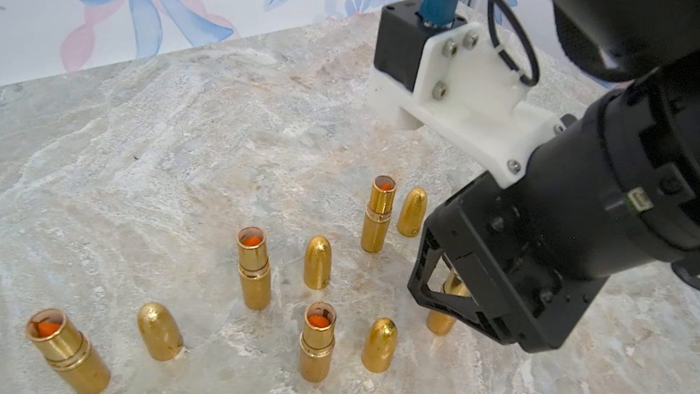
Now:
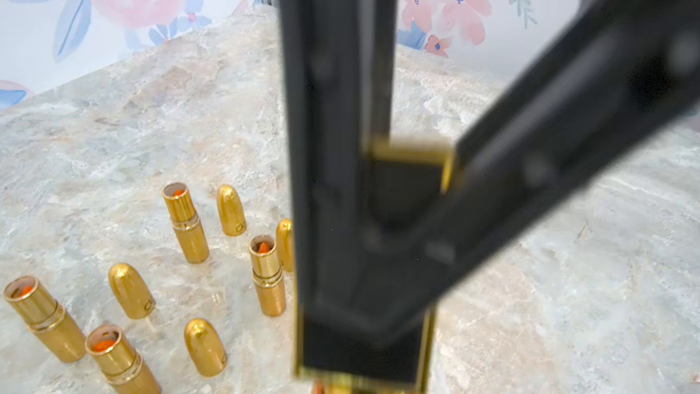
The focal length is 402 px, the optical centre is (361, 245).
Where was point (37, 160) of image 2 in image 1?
[240, 102]
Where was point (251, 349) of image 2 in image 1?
[413, 360]
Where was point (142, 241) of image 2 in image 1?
[323, 212]
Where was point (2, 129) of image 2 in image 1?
[213, 63]
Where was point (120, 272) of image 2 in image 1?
[319, 245]
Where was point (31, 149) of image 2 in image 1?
[235, 90]
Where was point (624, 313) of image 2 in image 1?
out of view
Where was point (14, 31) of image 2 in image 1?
out of view
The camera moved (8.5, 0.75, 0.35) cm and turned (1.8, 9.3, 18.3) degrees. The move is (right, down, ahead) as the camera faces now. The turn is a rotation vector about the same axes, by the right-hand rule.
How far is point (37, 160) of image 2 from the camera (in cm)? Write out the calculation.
In image 1: (240, 102)
Lens distortion: small, but non-square pixels can throw off triangulation
Depth by eye ≈ 38.0 cm
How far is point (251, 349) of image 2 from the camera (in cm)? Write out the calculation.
In image 1: (413, 360)
Lens distortion: small
With the camera's turn undone = (413, 360) rotated by (-1.8, -9.3, -18.3) degrees = (384, 360)
Parallax in x = 384 - 251 = 133 px
Pixels from centre = 384 - 361 = 23 px
Depth = (focal length * move right - pixels from centre * move ahead) / parallax = (402 * 8.5 - 23 * 0.35) / 133 = (3417 - 8.05) / 133 = 3408.95 / 133 = 25.6 cm
